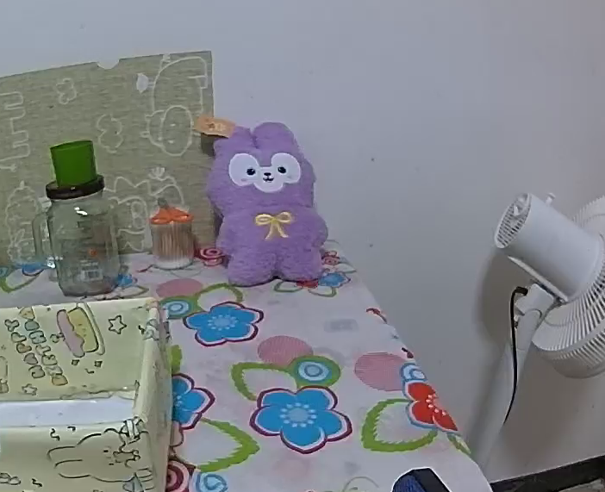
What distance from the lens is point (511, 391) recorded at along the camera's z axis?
0.81 meters

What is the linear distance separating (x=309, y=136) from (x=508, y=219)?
31.8 cm

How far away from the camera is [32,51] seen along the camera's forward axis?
24.79 inches

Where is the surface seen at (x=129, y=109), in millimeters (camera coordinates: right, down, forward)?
(-229, -193, 691)

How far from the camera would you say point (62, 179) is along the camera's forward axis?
57.6cm

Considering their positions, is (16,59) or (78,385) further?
(16,59)

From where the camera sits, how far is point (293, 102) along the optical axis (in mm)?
738

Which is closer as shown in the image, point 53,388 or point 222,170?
point 53,388

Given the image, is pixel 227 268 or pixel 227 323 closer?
pixel 227 323

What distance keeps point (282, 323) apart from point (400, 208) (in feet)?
1.15

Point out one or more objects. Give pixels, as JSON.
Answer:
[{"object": "yellow box", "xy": [35, 413]}]

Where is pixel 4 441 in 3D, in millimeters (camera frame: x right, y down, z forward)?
(-158, 104, 238)

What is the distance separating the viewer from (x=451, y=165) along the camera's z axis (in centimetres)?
82.1

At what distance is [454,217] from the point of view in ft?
2.79

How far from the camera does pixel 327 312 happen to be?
0.59 metres

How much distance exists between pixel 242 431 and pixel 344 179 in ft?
1.57

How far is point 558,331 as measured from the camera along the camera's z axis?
0.72 meters

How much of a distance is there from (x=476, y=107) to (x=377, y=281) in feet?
1.07
